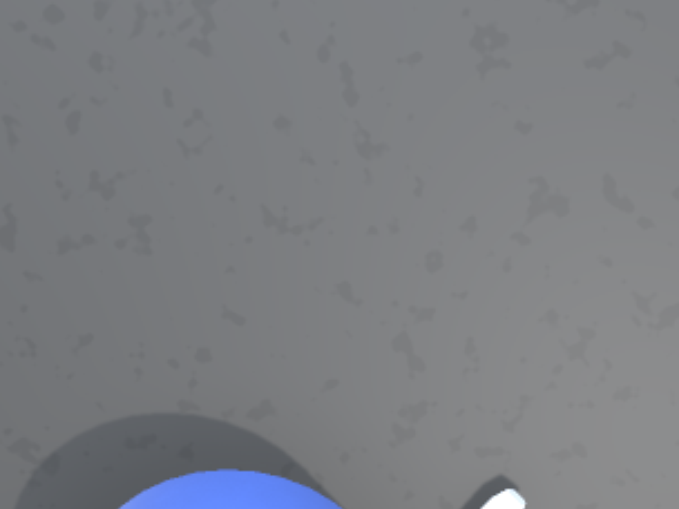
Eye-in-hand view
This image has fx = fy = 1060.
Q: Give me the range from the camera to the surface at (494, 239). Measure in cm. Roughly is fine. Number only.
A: 34
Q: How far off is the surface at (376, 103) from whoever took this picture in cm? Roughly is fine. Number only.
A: 33
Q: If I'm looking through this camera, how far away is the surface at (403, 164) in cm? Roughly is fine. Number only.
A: 34
